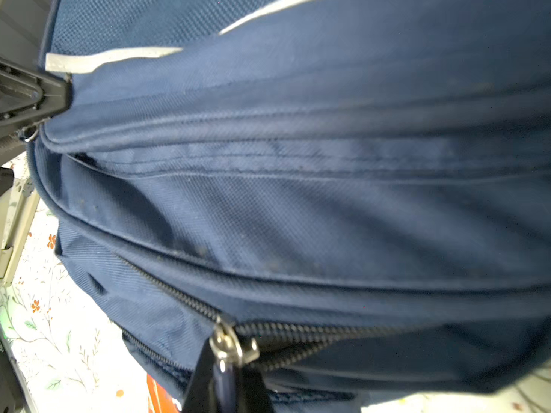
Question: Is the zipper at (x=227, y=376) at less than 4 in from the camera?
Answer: Yes.

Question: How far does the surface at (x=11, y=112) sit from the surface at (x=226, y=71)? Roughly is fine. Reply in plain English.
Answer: Just about 5 in.

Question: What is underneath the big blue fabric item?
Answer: a white floral-patterned cloth

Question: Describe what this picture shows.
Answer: A close-up of a navy blue bag with dark zippers and a metal zipper slider, lying on a white surface with a floral pattern.

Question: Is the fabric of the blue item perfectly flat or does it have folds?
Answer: It has folds and creases.

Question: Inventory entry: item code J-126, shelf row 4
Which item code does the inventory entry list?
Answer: J-126

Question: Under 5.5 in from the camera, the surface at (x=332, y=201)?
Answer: Yes.

